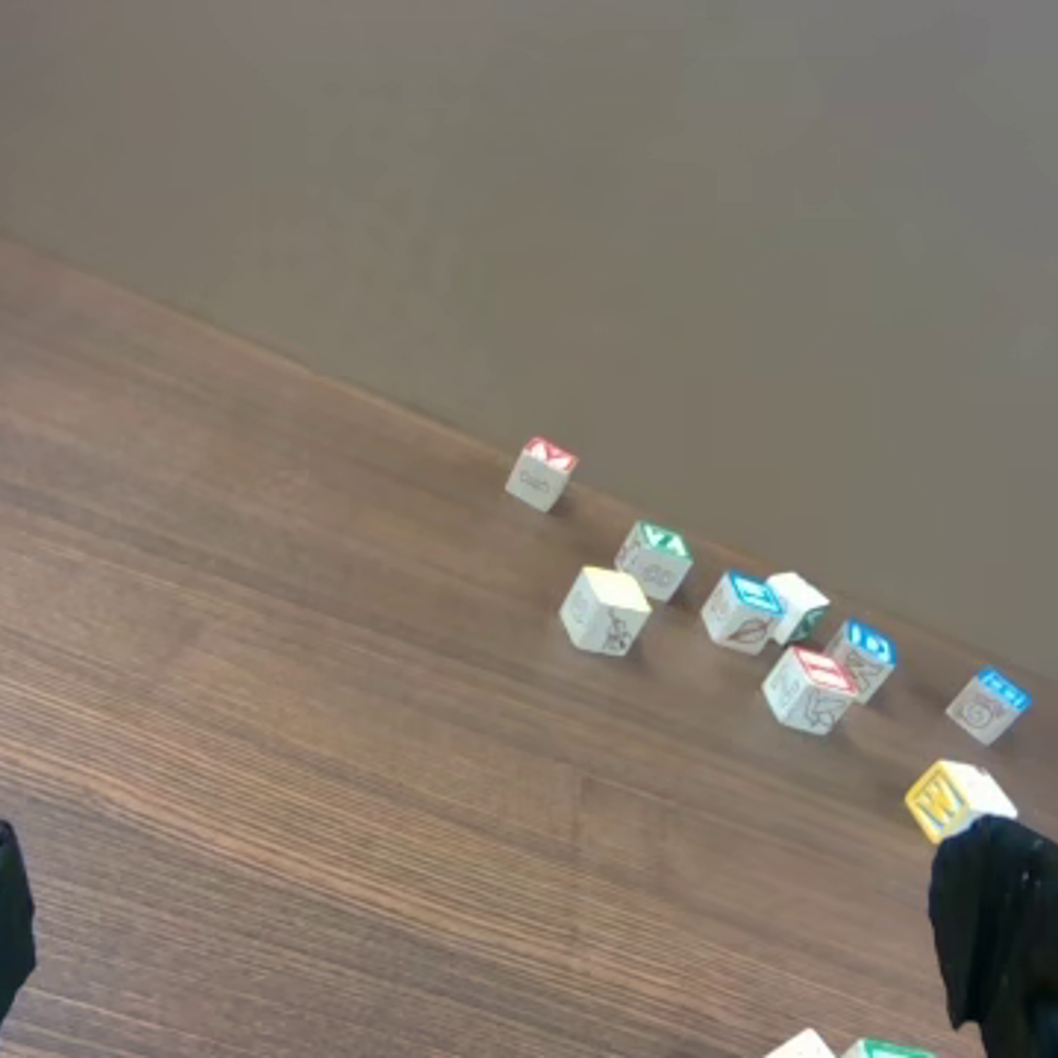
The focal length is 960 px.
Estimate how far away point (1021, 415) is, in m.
0.595
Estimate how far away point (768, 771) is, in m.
0.447
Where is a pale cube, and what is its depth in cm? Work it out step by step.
Pixel: (603, 606)
Edges: (587, 648), (623, 574)
Size in the image = sqrt((623 - 587)^2 + (648 - 574)^2) = 82 px
Physical size: about 4.1 cm
Distance = focal length * physical size / size in the image = 960 * 4.1 / 82 = 48.0 cm
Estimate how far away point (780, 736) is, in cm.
47.5
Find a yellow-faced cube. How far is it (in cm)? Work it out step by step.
Pixel: (956, 794)
Edges: (912, 811), (995, 782)
Size in the image = sqrt((995 - 912)^2 + (811 - 782)^2) = 88 px
Physical size: about 4.1 cm
Distance = focal length * physical size / size in the image = 960 * 4.1 / 88 = 44.7 cm
